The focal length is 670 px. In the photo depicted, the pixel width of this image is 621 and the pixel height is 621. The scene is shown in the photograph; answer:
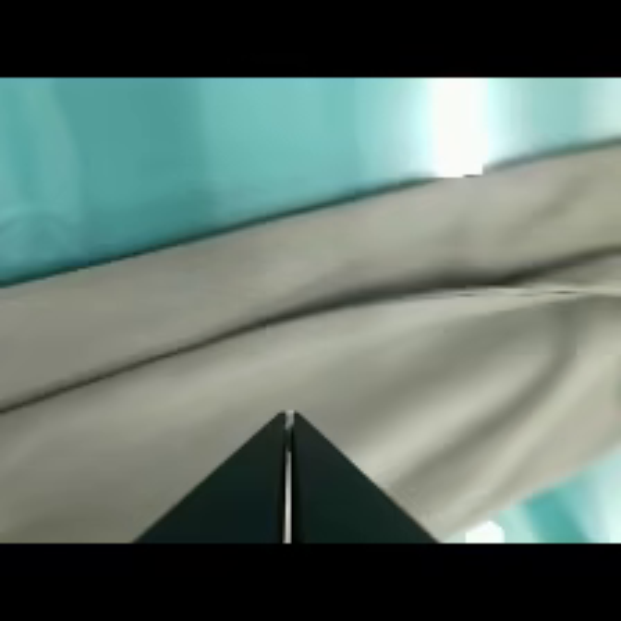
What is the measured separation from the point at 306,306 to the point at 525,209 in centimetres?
12.5

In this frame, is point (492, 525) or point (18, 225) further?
point (492, 525)

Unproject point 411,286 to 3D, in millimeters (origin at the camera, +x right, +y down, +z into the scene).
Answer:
(55, -16, 300)

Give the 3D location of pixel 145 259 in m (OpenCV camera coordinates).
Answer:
(-0.052, -0.023, 0.243)

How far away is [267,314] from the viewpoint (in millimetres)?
270

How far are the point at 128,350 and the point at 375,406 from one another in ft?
0.384

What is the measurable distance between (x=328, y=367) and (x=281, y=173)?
8.5cm

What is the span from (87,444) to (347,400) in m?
0.113

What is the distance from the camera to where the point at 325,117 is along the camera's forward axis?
266mm

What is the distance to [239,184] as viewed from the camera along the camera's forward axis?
0.256 metres

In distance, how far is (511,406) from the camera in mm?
343

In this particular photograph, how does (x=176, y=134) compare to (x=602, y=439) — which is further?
(x=602, y=439)

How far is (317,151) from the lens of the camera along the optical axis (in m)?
0.267

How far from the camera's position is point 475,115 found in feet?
0.979

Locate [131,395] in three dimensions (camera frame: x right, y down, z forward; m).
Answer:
(-0.059, 0.028, 0.250)

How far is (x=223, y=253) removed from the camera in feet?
0.839

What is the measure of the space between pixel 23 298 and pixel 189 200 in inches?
2.69

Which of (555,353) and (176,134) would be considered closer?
(176,134)

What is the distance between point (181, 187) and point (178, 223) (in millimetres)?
13

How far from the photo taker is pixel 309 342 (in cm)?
28.0

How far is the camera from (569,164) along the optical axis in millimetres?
328
